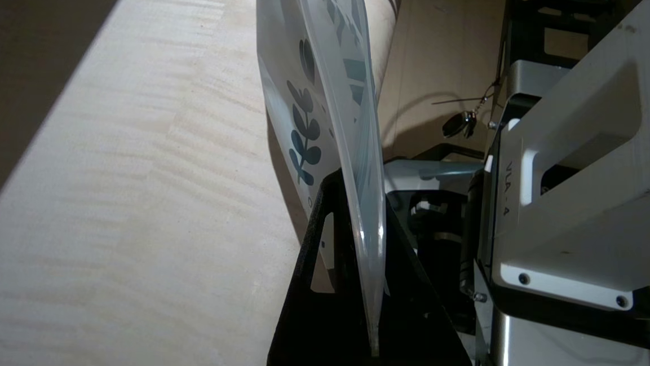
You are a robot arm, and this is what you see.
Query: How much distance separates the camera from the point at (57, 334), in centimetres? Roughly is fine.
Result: 19
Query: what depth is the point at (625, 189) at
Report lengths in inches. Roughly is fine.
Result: 9
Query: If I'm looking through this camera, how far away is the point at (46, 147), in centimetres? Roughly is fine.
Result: 23
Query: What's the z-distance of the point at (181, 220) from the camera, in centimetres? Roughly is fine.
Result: 22
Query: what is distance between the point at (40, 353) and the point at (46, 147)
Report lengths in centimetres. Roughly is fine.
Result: 12
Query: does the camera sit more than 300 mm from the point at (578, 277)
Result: Yes
